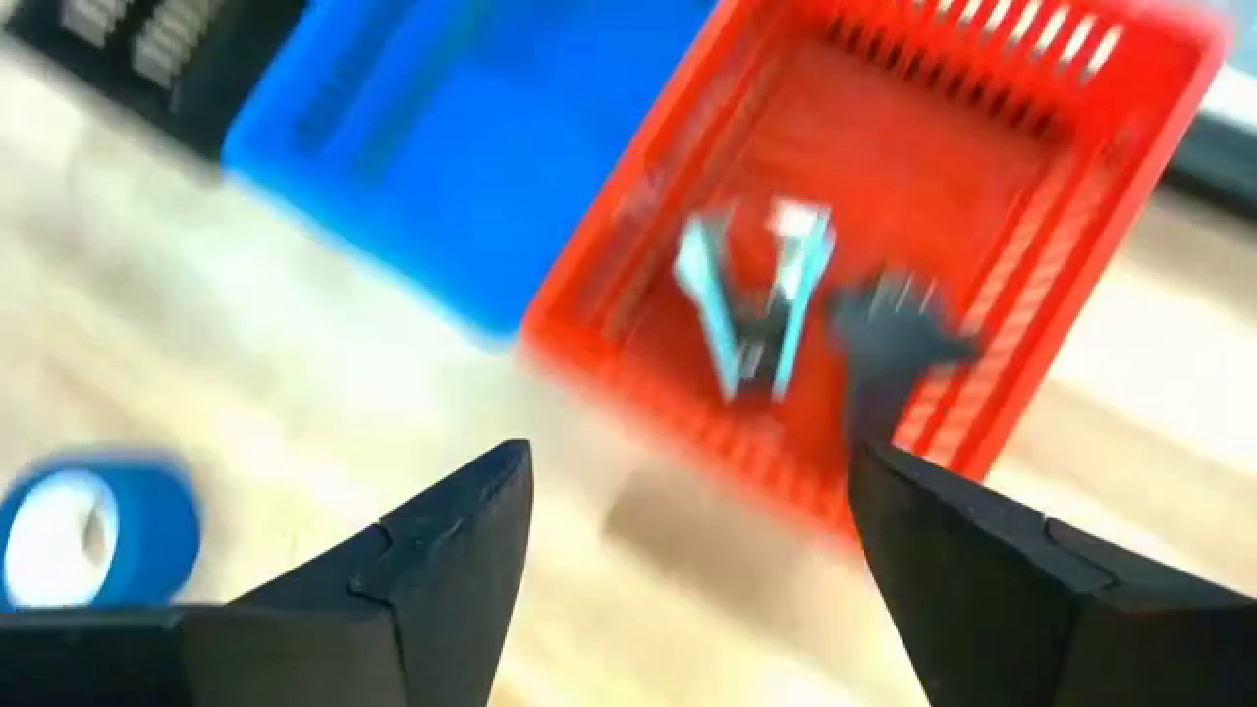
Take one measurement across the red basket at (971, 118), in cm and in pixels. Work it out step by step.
True size ≈ 11.2 cm
Opposite edges: (673, 75), (1077, 311)
Size in the image = sqrt((1077 - 673)^2 + (311 - 75)^2) = 468 px
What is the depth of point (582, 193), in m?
0.226
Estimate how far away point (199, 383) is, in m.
0.242
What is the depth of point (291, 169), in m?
0.186
